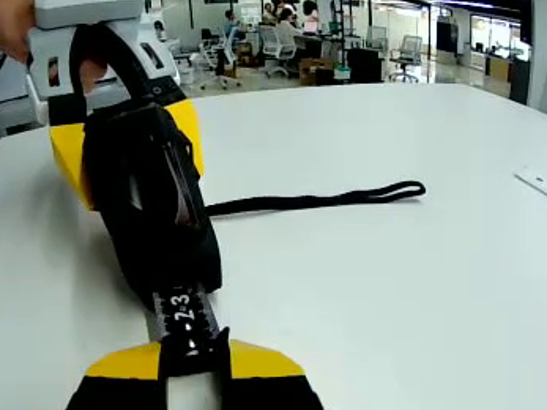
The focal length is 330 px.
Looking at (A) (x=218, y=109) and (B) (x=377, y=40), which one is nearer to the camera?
(A) (x=218, y=109)

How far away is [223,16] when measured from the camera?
5207mm

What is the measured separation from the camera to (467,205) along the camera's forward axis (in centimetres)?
24.3

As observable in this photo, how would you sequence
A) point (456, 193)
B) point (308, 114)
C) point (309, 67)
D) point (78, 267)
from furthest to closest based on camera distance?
point (309, 67) > point (308, 114) > point (456, 193) > point (78, 267)

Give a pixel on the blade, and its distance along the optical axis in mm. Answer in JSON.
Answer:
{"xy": [182, 309], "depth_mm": 132}

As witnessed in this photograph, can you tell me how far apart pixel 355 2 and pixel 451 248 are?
6.413 m

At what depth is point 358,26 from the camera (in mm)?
5286

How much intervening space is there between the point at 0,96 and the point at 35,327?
126.0 centimetres

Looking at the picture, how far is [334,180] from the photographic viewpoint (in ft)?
0.903

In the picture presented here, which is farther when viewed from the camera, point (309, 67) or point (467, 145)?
point (309, 67)

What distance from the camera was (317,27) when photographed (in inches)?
186.72

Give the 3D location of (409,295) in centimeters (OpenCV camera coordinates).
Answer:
(7.3, 4.7, 16.2)

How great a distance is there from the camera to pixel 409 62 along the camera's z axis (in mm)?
4925

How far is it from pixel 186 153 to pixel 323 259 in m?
0.096

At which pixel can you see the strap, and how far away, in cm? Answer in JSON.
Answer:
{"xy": [317, 199], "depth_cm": 23.6}

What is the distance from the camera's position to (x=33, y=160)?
31.2cm

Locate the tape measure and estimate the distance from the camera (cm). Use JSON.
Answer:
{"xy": [145, 185], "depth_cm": 13.3}

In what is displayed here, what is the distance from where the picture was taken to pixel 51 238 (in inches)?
7.41

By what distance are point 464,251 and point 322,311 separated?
111mm

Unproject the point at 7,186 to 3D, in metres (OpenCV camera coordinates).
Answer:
(-0.261, -0.015, 0.253)
